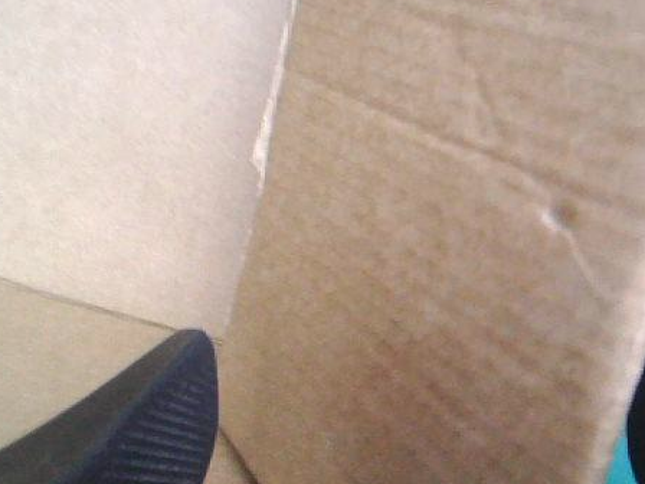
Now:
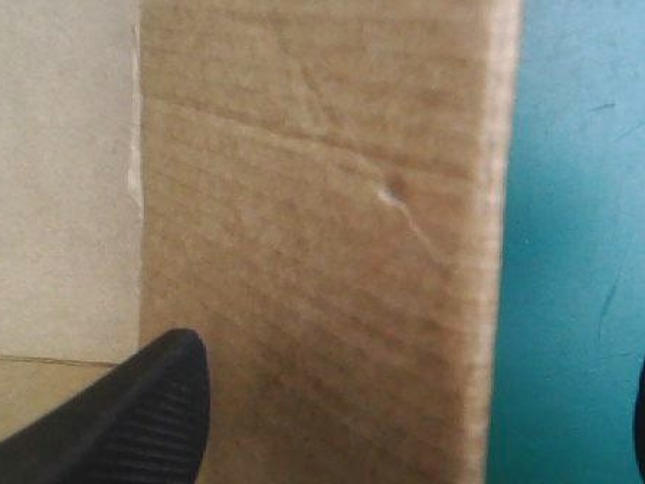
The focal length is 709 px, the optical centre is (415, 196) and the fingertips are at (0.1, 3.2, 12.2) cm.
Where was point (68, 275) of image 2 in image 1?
[156, 229]
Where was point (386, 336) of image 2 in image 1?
[521, 355]
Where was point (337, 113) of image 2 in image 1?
[511, 129]
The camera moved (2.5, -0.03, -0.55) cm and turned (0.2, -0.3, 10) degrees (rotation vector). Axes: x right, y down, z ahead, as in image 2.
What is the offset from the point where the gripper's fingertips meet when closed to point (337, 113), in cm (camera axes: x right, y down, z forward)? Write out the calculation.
Same point in image 1: (511, 129)
Lens distortion: small
Corrected for the turn = (511, 129) rotated by (-0.2, 0.3, -10) degrees = (502, 115)
Parallax in x = 502 − 337 = 165 px
Pixels from centre = 502 − 415 = 87 px
Depth = (focal length × move right − pixels from centre × move ahead) ÷ parallax = (709 × 2.5 − 87 × (-0.55)) ÷ 165 = (1772.5 − (-47.85)) ÷ 165 = 1820.35 ÷ 165 = 11.0 cm
Right of the camera = (x − centre x) × depth ÷ focal length = (337 − 415) × 11.0 ÷ 709 = -1.2 cm
Down from the camera = (y − centre y) × depth ÷ focal length = (113 − 196) × 11.0 ÷ 709 = -1.3 cm
From the fingertips = (right, down, depth) − fingertips = (-1.2, -1.3, 11.0) − (0.1, 3.2, 12.2) = (-1.3, -4.5, -1.2) cm
If I closed now, would that point be between the fingertips? no
